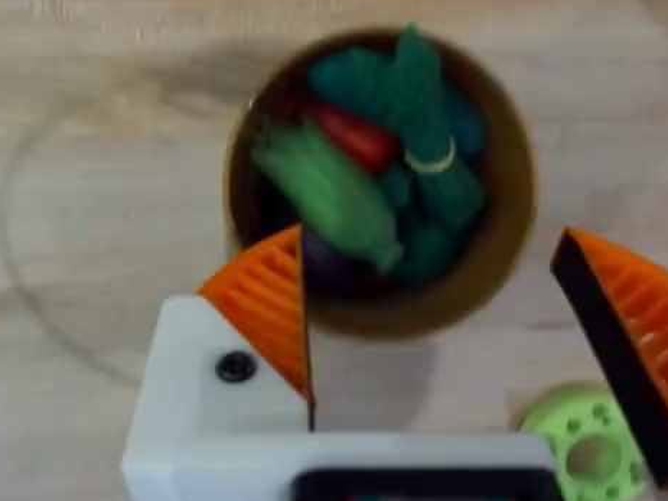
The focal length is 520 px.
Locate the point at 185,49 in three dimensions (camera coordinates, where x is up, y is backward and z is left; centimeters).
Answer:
(12.4, -31.9, 9.2)

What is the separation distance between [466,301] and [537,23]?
20.2cm

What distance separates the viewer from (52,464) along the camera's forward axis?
0.320 metres

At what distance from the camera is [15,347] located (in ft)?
1.031

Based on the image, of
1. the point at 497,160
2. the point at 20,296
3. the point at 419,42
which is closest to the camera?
the point at 419,42

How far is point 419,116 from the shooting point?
0.816 feet

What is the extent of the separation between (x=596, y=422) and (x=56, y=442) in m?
0.347

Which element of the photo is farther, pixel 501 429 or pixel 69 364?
pixel 501 429

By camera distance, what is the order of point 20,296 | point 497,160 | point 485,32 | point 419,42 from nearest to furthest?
point 419,42
point 497,160
point 20,296
point 485,32

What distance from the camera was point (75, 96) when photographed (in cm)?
31.3

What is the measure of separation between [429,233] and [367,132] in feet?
0.200

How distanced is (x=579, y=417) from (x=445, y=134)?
0.220 metres

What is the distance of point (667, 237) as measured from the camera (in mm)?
359

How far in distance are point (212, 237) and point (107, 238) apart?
6.5 cm

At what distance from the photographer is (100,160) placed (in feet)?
1.035

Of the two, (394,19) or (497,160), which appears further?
(394,19)

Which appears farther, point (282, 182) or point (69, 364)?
point (69, 364)

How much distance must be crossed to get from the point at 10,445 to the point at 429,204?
0.960 ft

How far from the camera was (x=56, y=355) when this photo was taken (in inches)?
12.49

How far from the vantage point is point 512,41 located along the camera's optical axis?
343mm

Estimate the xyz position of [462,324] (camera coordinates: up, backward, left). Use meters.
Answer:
(-0.048, -0.346, -0.083)

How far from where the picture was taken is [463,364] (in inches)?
13.64

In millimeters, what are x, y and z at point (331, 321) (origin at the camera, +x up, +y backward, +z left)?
(-34, -250, 2)
